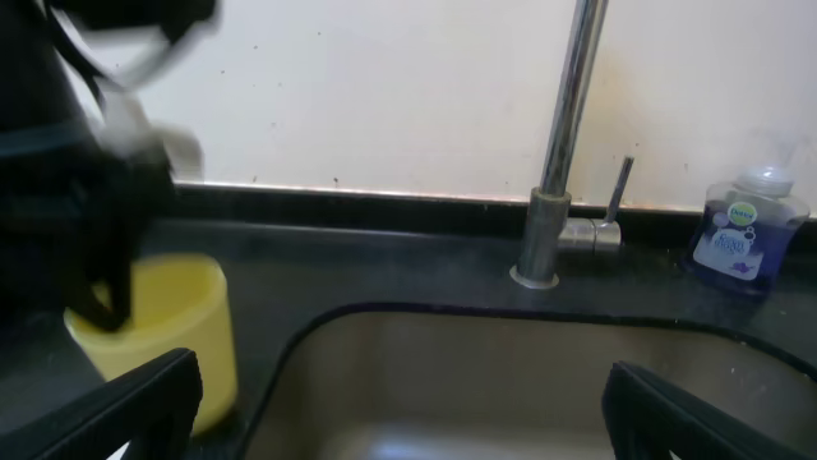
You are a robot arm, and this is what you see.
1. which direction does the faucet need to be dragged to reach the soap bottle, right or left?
Right
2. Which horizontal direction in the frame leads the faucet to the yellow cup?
Left
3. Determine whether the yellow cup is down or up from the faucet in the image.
Down
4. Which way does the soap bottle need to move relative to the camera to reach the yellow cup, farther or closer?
Closer
